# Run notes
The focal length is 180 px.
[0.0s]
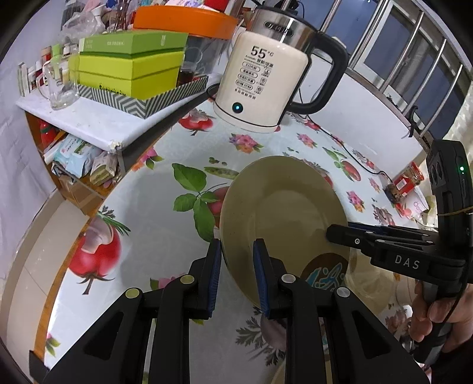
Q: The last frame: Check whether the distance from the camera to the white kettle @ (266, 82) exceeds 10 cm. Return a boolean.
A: true
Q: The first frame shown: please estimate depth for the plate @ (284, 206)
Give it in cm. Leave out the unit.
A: 15.8
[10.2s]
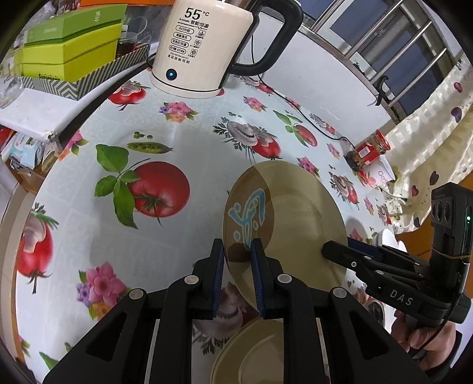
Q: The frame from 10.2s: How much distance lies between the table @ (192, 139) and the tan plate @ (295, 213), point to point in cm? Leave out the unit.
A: 16.0
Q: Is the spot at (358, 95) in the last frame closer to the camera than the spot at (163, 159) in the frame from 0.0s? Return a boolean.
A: false
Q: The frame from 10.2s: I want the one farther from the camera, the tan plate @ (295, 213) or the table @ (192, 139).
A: table
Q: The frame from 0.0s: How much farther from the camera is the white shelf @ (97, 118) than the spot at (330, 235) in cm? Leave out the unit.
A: 7.9
